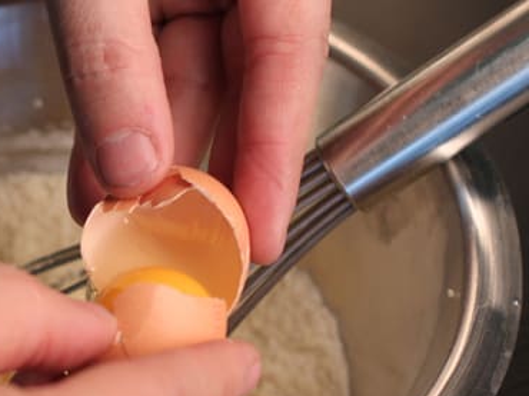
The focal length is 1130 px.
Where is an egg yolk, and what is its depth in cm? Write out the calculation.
Location: (150, 278)
Edge pixels: (97, 295), (202, 285)
Span in the image = √((202 − 97)² + (295 − 285)²) = 105 px
Actual span ≈ 2.9 cm
Distance from the camera = focal length × actual span / span in the image = 1130 × 2.9 / 105 = 31.2 cm
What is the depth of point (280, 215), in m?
0.355
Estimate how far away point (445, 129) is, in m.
0.373
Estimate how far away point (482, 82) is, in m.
0.366
